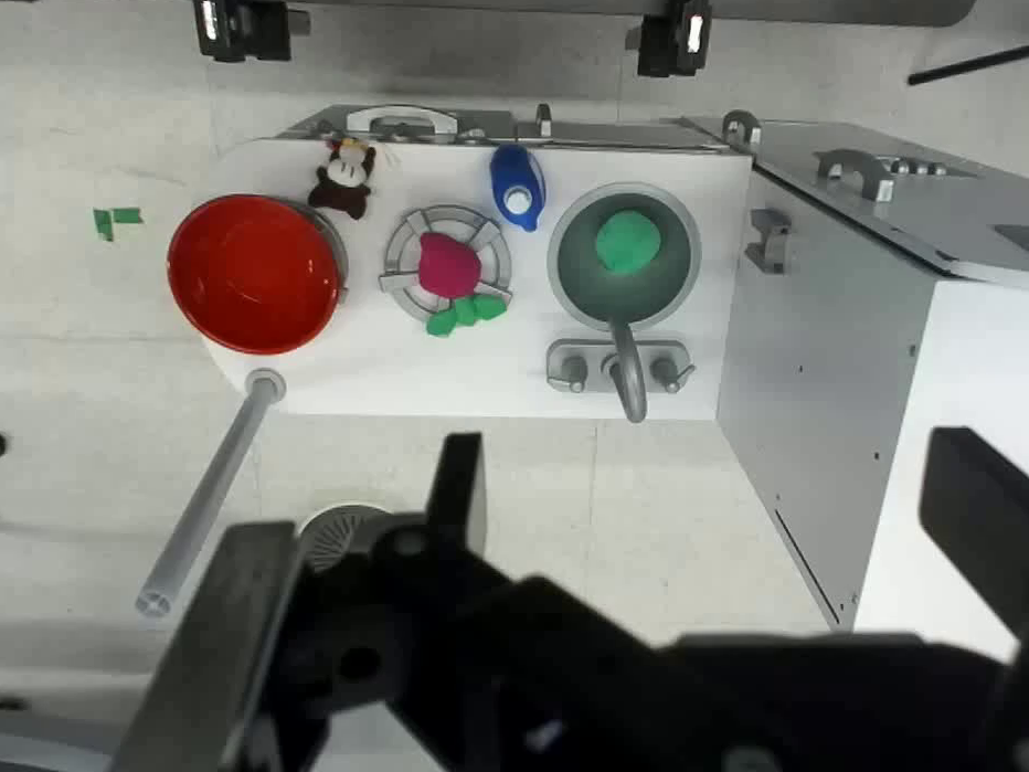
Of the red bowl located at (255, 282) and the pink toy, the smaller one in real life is the pink toy.
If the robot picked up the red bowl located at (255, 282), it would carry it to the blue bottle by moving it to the right in the frame.
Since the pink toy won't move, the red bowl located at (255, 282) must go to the right in the image to meet it.
